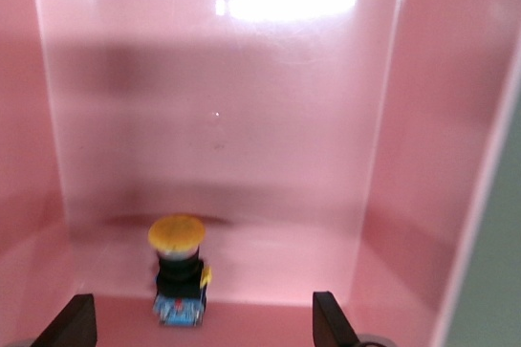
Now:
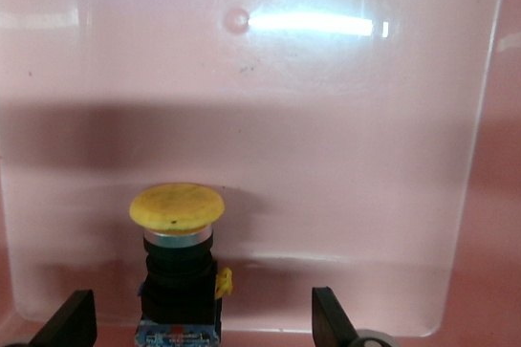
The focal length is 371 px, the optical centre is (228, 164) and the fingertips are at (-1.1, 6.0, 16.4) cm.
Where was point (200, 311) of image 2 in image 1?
[191, 293]
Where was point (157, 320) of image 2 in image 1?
[166, 295]
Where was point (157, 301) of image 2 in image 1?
[165, 287]
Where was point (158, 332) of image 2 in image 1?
[167, 303]
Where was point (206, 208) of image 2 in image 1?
[194, 237]
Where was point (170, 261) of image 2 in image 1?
[172, 267]
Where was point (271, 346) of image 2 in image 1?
[237, 311]
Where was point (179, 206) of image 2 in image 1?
[177, 235]
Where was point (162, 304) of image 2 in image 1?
[168, 288]
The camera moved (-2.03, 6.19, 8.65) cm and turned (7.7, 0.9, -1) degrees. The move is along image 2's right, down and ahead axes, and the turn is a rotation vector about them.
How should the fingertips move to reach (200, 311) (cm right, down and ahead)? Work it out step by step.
Match in image 1: (191, 293)
Lens distortion: small
Without the rotation = (191, 293) rotated by (-7.7, -0.9, 1) degrees = (180, 352)
Disparity in y = 352 - 311 = 41 px
Pixels from centre = 352 - 164 = 188 px
Depth = (focal length * move down - pixels from centre * move ahead) / disparity = (371 * 6.19 - 188 * 8.65) / 41 = (2296.49 - 1626.2) / 41 = 670.29 / 41 = 16.3 cm
Right of the camera = (x - centre x) * depth / focal length = (200 - 228) * 16.3 / 371 = -1.2 cm
Down from the camera = (y - centre y) * depth / focal length = (311 - 164) * 16.3 / 371 = 6.5 cm
Offset = (right, down, depth) - fingertips = (-1.2, 6.5, 16.3) - (-1.1, 6.0, 16.4) = (-0.1, 0.5, -0.1) cm
Is that point where the fingertips would close? yes
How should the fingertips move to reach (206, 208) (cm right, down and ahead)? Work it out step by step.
Match in image 1: (194, 237)
Lens distortion: small
Without the rotation = (194, 237) rotated by (-7.7, -0.9, 1) degrees = (185, 290)
Disparity in y = 290 - 208 = 82 px
Pixels from centre = 290 - 164 = 126 px
Depth = (focal length * move down - pixels from centre * move ahead) / disparity = (371 * 6.19 - 126 * 8.65) / 82 = (2296.49 - 1089.9) / 82 = 1206.59 / 82 = 14.7 cm
Right of the camera = (x - centre x) * depth / focal length = (206 - 228) * 14.7 / 371 = -0.9 cm
Down from the camera = (y - centre y) * depth / focal length = (208 - 164) * 14.7 / 371 = 1.7 cm
Offset = (right, down, depth) - fingertips = (-0.9, 1.7, 14.7) - (-1.1, 6.0, 16.4) = (0.2, -4.3, -1.7) cm
Is that point where the fingertips would close? no
